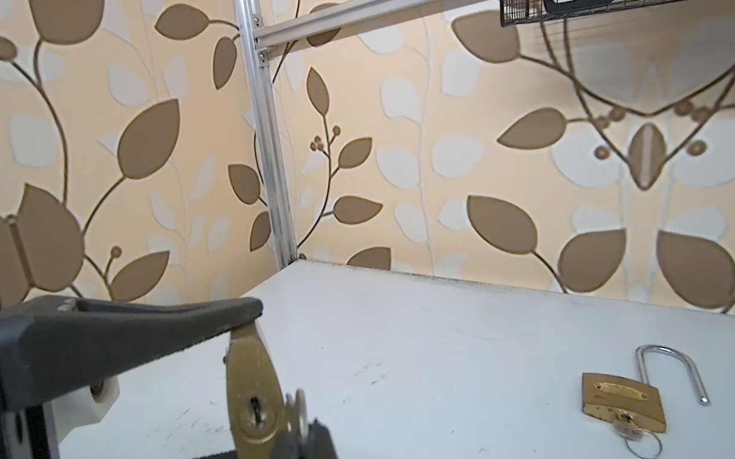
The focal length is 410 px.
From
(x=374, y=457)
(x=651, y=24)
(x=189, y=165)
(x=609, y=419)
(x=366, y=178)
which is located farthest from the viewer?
(x=366, y=178)

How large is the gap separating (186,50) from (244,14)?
155 mm

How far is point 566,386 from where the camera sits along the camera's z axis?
1.468 feet

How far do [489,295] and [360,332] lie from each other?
7.91 inches

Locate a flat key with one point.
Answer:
(295,410)

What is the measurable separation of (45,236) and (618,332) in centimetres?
71.3

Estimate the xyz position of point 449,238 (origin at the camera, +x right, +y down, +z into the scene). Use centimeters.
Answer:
(13.0, 1.3, 71.5)

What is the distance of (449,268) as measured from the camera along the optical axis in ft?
2.399

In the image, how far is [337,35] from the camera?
27.55 inches

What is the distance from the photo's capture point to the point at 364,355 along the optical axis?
1.694ft

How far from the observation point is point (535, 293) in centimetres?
62.9

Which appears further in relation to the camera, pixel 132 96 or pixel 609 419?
pixel 132 96

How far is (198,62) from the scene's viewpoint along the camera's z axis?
675 mm

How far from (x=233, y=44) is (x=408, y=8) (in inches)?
13.15

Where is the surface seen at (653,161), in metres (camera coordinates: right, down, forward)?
(0.340, -0.079, 0.564)

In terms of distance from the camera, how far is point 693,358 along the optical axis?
478mm

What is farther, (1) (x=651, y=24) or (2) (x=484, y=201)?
(2) (x=484, y=201)

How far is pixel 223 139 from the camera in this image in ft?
2.406
